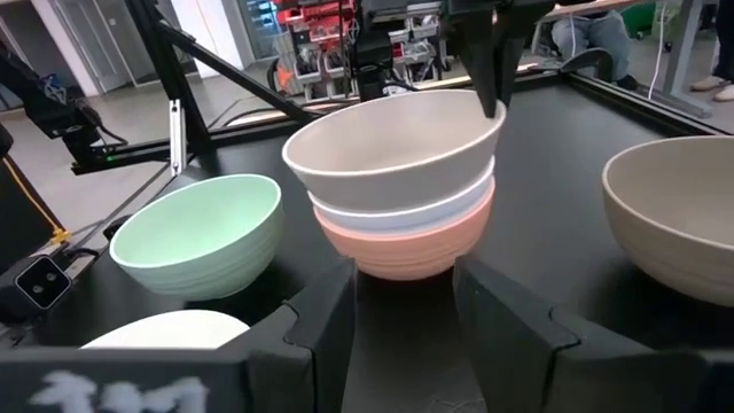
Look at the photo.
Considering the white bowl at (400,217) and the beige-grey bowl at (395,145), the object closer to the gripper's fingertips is the white bowl.
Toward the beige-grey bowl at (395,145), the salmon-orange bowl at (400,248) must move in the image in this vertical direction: up.
